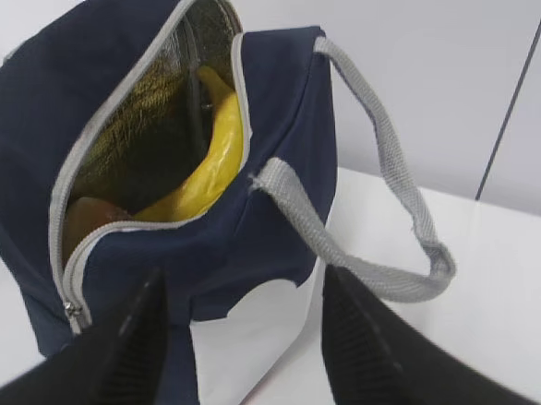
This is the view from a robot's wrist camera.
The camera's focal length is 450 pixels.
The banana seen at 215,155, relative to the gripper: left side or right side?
Left for the banana seen at 215,155.
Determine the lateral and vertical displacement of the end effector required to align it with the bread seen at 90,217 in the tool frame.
Aligning the claw with the bread seen at 90,217 in the gripper frame takes 94 millimetres to the left and 53 millimetres down.
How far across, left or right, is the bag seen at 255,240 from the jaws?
6 millimetres to the right to line up with the bag seen at 255,240.
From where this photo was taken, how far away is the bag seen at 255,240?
Looks like 175 millimetres.
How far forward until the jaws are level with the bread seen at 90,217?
Roughly 162 millimetres ahead of the tips.
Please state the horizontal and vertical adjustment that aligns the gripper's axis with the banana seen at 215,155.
Aligning the claw with the banana seen at 215,155 in the gripper frame takes 17 millimetres to the left and 36 millimetres down.
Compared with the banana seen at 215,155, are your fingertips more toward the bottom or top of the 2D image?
The fingertips are closer to the bottom edge than the banana seen at 215,155.
